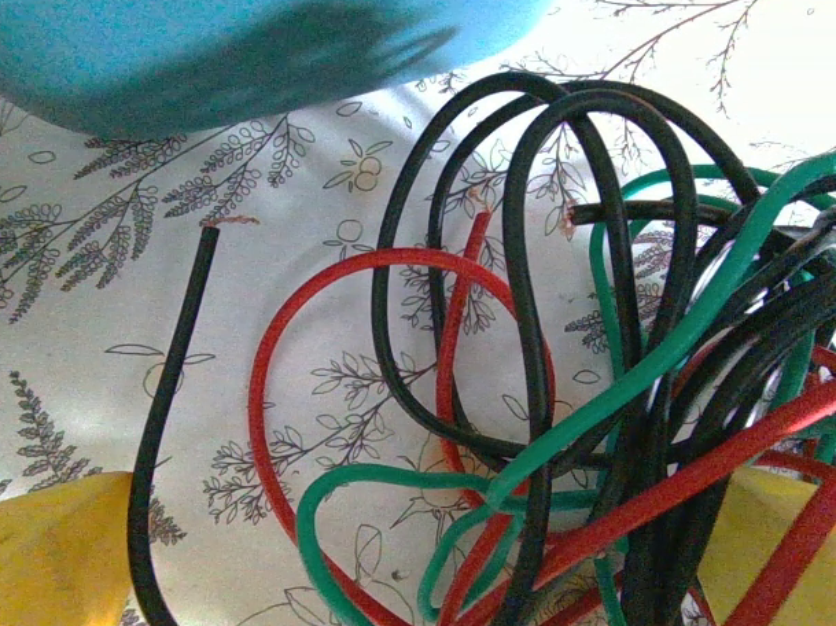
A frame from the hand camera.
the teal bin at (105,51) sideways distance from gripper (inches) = left 1.8
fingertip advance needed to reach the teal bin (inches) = 0.7
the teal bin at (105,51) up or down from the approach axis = up
